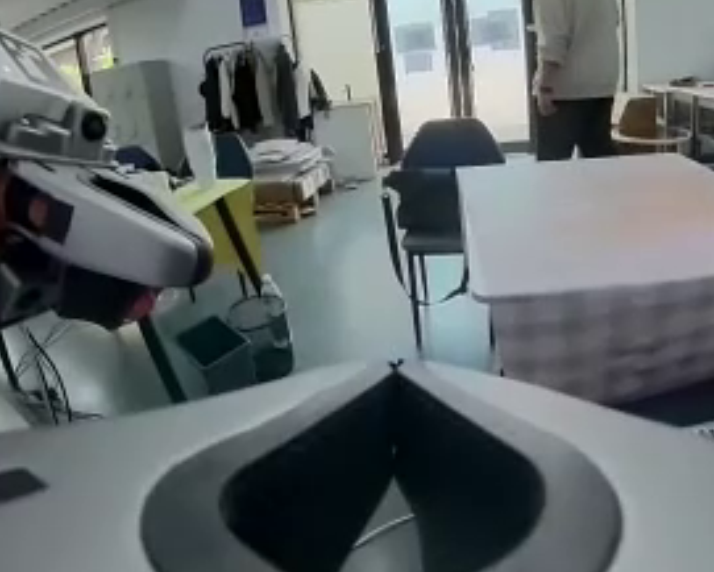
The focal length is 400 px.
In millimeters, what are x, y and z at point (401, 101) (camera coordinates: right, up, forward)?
(472, 2015, 4016)

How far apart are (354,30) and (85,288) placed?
4.403 m

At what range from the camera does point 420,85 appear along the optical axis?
3880mm

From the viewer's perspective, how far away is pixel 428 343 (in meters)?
1.732

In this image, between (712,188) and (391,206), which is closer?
(712,188)

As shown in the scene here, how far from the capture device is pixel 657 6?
2532mm

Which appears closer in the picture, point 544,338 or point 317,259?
point 544,338

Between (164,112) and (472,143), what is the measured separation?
382.6cm

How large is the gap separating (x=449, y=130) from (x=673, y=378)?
53.22 inches

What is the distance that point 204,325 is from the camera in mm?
1490

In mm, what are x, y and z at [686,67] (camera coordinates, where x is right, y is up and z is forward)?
(3293, 2000, 2729)

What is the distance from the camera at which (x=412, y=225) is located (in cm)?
162.8

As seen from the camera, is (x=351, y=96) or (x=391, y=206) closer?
(x=391, y=206)

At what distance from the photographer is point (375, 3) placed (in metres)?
3.464

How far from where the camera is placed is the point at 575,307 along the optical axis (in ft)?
1.792

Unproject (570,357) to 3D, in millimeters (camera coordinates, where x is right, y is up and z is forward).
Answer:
(338, -128, 602)

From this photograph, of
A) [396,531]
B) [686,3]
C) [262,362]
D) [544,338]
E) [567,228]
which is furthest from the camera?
[686,3]

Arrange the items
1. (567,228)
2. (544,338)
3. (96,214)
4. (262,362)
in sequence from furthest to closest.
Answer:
(262,362), (567,228), (544,338), (96,214)

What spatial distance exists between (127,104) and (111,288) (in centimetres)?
472.6

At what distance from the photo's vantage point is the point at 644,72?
9.564 feet

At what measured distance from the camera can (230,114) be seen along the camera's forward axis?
3.692 meters

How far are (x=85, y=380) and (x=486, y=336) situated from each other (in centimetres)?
192.0

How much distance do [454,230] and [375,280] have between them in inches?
31.60
